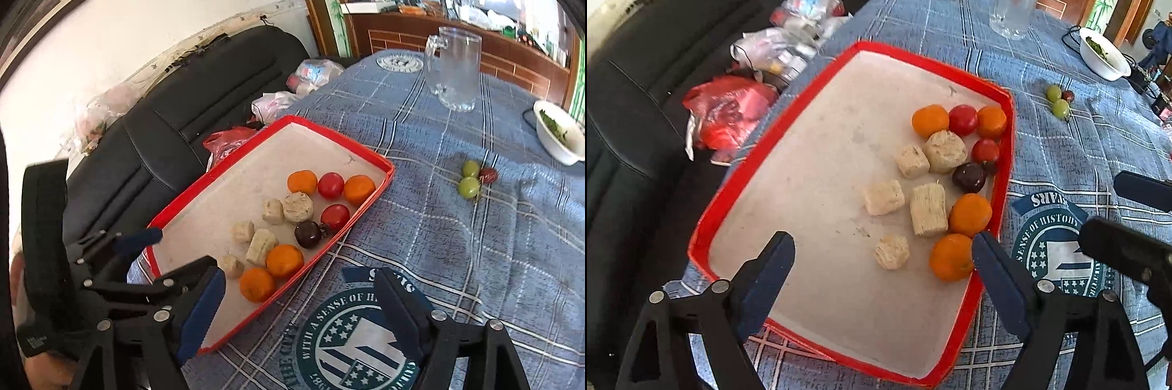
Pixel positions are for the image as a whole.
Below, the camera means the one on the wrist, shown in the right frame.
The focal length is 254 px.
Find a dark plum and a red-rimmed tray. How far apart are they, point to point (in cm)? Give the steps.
Dark plum: pixel (969, 178), depth ≈ 20.5 cm
Red-rimmed tray: pixel (764, 150), depth ≈ 20.6 cm
Difference across the image ≈ 17.9 cm
Depth difference = 20.6 − 20.5 = 0.1 cm
Total distance = √(difference across the image² + depth difference²) = √(17.9² + 0.1²) = 17.9 cm
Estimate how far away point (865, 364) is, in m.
0.124
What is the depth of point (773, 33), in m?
0.664
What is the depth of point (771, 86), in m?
0.673
